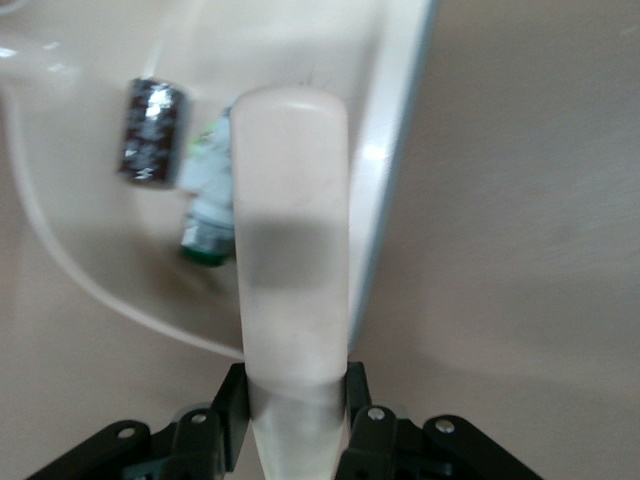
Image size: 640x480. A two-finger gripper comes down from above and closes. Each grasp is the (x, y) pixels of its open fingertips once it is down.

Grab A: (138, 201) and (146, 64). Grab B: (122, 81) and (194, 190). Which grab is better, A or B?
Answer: A

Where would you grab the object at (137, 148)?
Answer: [[139, 198], [175, 68]]

